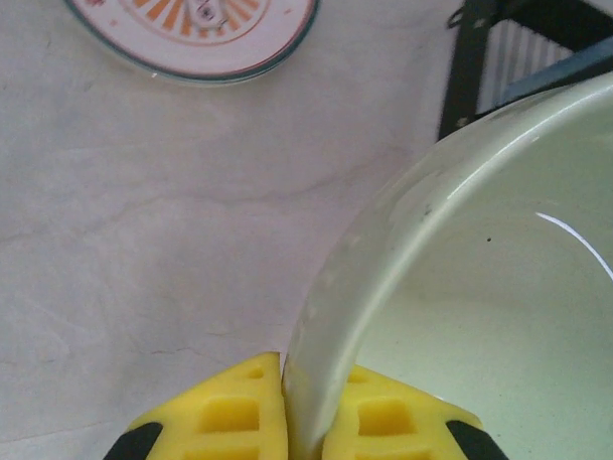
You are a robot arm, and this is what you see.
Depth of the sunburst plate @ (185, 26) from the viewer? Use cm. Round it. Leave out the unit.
30
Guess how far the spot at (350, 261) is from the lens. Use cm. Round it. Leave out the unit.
8
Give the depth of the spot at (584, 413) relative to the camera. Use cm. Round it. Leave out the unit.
14
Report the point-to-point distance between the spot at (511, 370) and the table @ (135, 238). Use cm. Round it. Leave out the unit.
26
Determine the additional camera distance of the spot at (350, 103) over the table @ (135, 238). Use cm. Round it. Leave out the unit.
6
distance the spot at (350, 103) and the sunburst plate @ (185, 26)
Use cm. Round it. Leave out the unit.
15
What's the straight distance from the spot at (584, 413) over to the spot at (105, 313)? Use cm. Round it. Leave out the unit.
28
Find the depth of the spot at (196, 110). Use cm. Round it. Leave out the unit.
32
